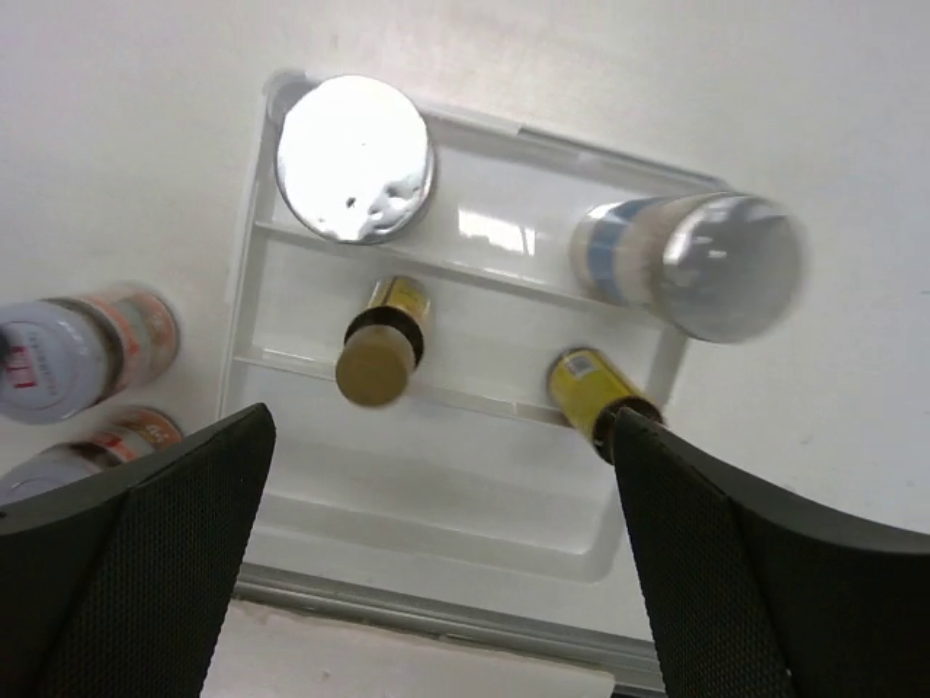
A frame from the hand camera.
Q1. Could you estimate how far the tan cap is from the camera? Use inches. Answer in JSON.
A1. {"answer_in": 8.4}

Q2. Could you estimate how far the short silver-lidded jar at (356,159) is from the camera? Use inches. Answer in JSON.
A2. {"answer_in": 7.9}

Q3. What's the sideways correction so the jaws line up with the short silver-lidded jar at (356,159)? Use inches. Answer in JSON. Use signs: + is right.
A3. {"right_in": -1.3}

